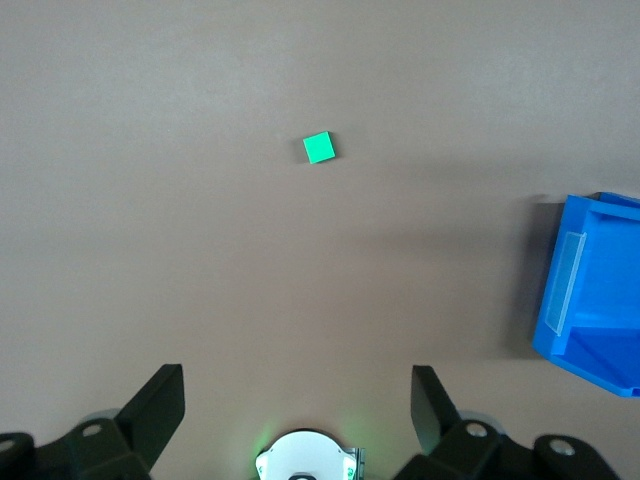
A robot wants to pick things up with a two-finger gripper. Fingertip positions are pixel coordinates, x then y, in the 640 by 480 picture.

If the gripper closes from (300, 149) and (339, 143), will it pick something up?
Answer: Yes

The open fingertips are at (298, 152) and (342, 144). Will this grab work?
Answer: Yes

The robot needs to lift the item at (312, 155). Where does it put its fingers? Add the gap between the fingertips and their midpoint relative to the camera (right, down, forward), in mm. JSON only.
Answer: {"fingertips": [[301, 153], [338, 140]], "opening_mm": 55, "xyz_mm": [-4, -137, 547]}

